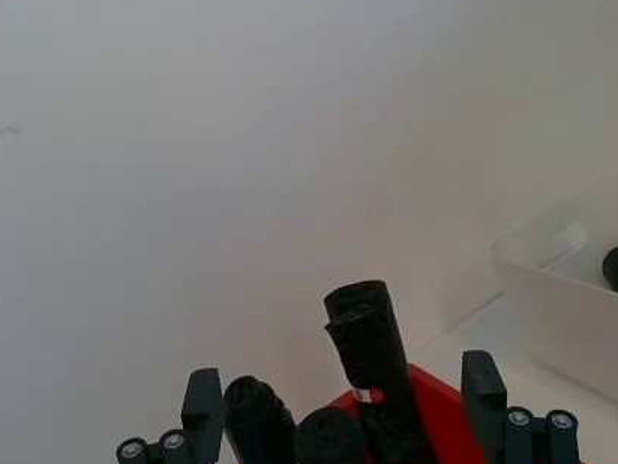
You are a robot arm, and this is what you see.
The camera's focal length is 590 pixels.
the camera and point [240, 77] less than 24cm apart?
no
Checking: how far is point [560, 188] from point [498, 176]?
Close to 95mm.
